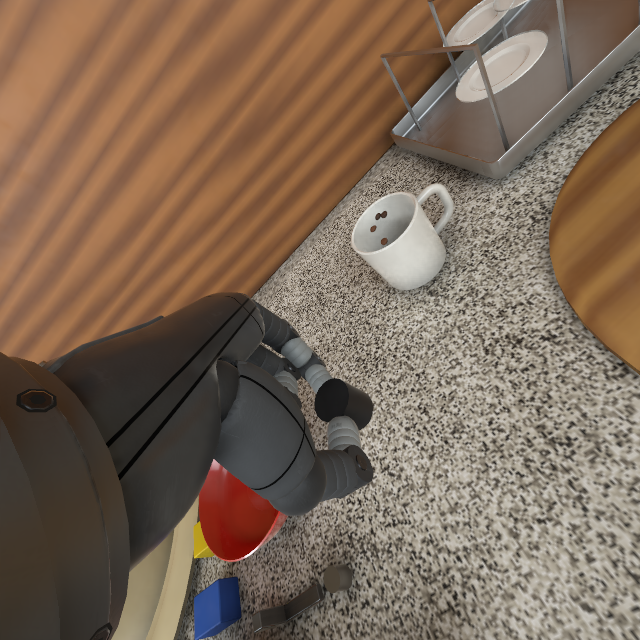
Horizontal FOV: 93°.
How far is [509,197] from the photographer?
365 mm

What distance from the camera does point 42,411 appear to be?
0.124ft

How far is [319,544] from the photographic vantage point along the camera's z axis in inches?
12.96

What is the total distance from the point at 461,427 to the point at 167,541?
19.62 inches

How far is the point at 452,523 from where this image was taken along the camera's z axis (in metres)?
0.260

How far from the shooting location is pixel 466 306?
33.9 centimetres

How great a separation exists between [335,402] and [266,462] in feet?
0.203

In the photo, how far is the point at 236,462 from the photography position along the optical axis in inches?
2.95

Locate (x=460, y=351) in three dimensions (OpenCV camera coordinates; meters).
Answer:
(0.150, 0.034, 0.321)

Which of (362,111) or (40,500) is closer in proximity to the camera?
(40,500)

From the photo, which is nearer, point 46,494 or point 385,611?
point 46,494

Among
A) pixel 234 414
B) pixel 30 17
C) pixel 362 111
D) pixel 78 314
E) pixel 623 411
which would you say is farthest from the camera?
pixel 78 314

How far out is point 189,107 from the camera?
1.490 ft

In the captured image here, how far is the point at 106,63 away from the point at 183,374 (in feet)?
1.805

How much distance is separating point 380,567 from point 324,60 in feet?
2.195

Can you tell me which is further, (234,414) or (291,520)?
(291,520)

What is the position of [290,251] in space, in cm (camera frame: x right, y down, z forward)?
(-6.4, -14.9, 65.3)

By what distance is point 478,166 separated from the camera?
390mm

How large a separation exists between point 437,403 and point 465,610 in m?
0.159

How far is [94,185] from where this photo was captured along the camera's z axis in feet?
1.554

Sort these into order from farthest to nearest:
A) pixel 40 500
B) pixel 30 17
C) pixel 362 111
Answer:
pixel 362 111 → pixel 30 17 → pixel 40 500

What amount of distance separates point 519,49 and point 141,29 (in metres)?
0.478

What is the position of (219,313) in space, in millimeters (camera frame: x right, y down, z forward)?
(-31, -2, 92)
